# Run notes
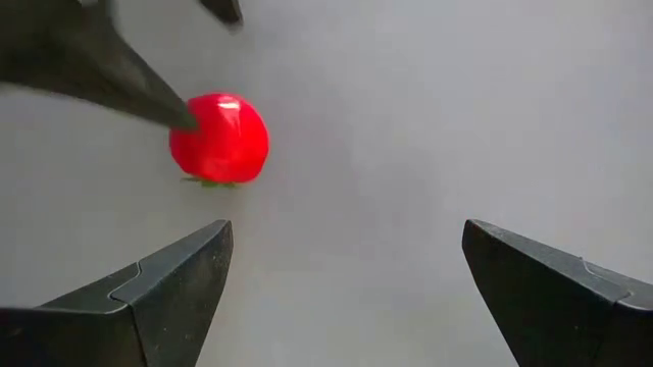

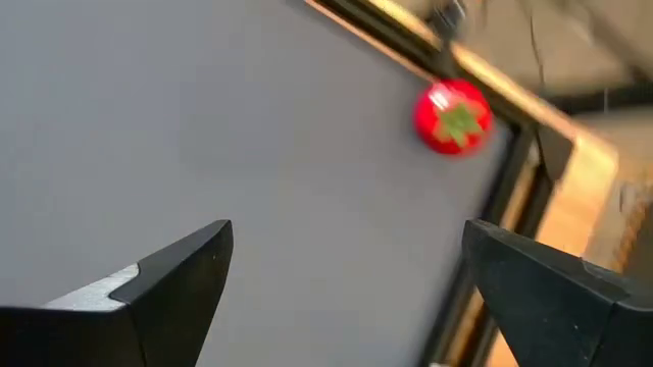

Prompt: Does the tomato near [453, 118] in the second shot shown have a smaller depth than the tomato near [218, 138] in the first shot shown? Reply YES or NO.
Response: NO

